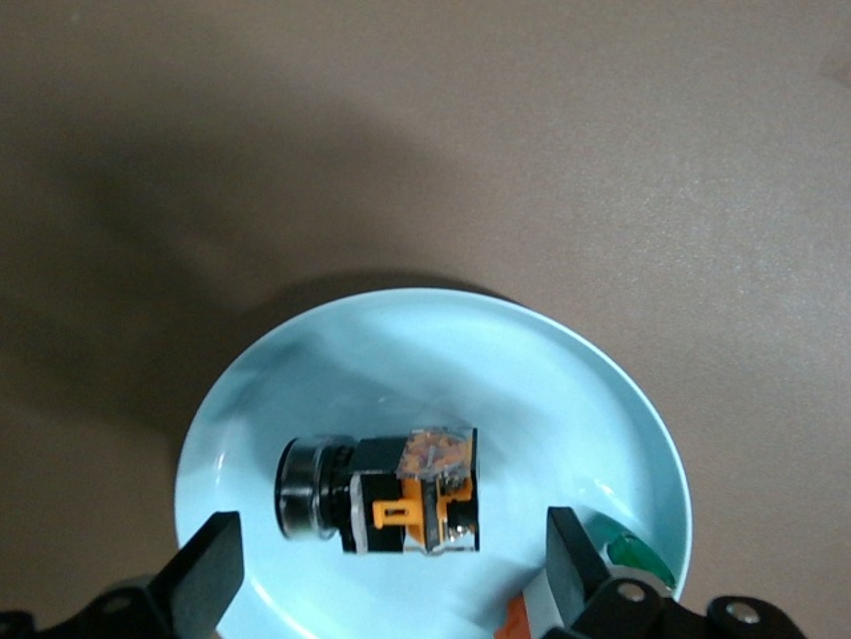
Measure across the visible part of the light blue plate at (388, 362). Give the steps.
Real size ~ 17.6 cm
Edges: (180, 463), (680, 463)
Apparent size = 680 - 180 = 500 px
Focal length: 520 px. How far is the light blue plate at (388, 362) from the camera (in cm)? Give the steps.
Distance from the camera = focal length * real size / apparent size = 520 * 17.6 / 500 = 18.3 cm
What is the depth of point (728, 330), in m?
0.18
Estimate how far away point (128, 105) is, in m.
0.17
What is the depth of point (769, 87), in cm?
15.8
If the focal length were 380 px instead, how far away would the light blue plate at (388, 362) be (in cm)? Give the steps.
Distance from the camera = focal length * real size / apparent size = 380 * 17.6 / 500 = 13.4 cm
